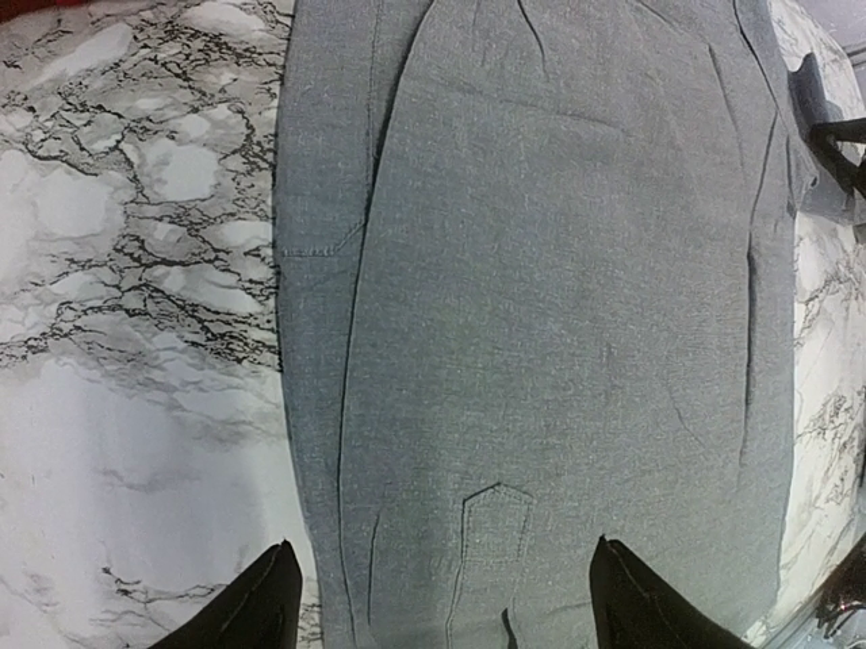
* **the grey cloth at (539, 196) side relative to gripper (left/right):** right
* **fingers-to-grey cloth at (539, 196) vertical offset, gripper frame:** up: 6.3 centimeters
* **fingertip plane to the grey cloth at (539, 196):** 12.8 centimeters
